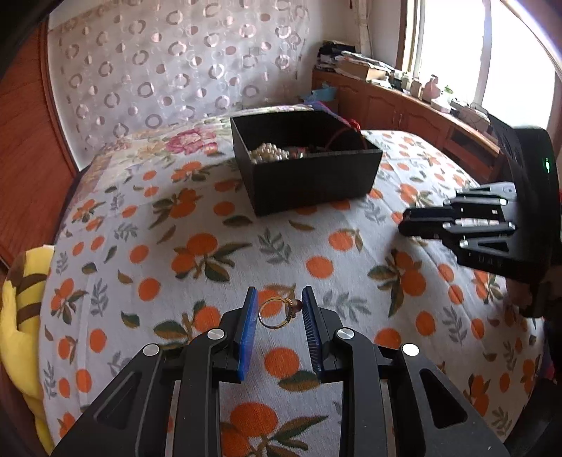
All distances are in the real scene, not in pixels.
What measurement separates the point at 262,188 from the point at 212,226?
0.191 ft

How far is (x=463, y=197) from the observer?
6.14 inches

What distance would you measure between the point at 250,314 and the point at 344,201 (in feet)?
0.524

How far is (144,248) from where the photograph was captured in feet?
0.558

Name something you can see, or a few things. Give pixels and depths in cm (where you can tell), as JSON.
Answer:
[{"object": "patterned curtain", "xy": [175, 70], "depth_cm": 124.2}, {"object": "black open box", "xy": [309, 183], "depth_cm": 18.2}, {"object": "orange-print cloth", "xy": [210, 246], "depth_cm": 17.4}, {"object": "gold ring", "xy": [277, 313]}, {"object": "yellow striped plush", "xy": [21, 299]}, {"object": "cluttered wooden cabinet", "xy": [403, 105], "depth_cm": 107.6}]

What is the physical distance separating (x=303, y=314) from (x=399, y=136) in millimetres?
426

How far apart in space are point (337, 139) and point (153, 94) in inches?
76.00

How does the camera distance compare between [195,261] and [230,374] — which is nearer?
[230,374]

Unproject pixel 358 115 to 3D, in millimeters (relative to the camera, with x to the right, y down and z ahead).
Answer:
(647, -1020, 1495)

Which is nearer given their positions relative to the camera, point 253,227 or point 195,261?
point 195,261

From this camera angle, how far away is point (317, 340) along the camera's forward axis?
78mm

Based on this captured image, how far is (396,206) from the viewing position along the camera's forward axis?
21.3 centimetres

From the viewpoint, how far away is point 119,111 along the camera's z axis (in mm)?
1241

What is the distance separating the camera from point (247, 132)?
24.1cm

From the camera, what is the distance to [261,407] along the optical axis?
9.8 cm

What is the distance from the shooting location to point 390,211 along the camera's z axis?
20.7cm

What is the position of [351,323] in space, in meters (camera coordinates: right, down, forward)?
(0.048, 0.057, 0.134)

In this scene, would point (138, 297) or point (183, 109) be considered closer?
point (138, 297)
